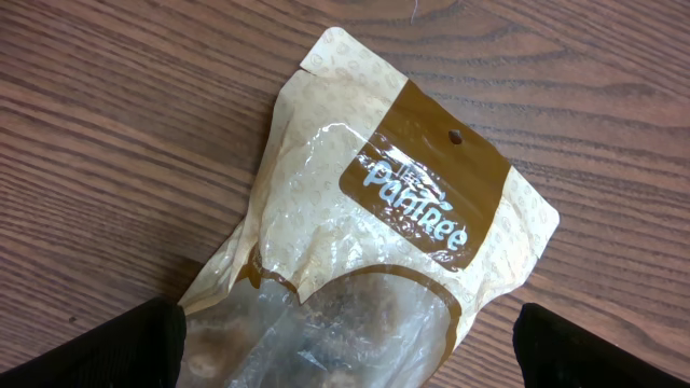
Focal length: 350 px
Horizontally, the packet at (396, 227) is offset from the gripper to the right.
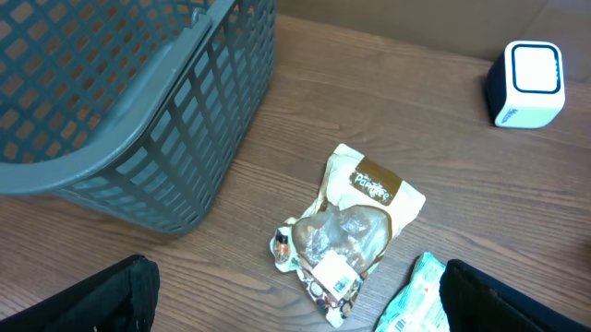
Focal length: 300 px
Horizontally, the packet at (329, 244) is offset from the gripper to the right.
